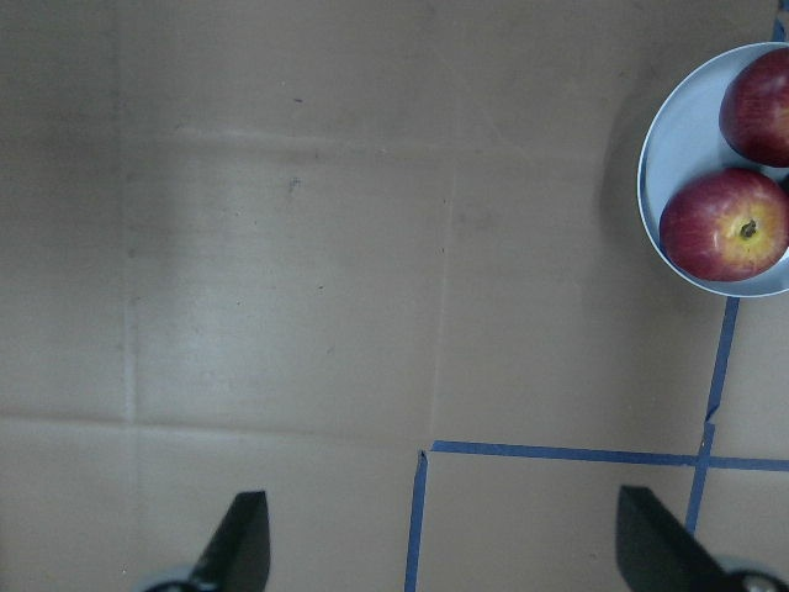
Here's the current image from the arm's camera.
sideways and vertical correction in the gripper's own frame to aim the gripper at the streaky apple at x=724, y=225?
20.2 cm to the right, 8.3 cm up
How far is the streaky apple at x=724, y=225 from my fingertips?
approx 31.5 cm
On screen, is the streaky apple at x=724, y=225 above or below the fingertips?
above
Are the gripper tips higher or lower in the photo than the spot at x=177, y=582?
higher
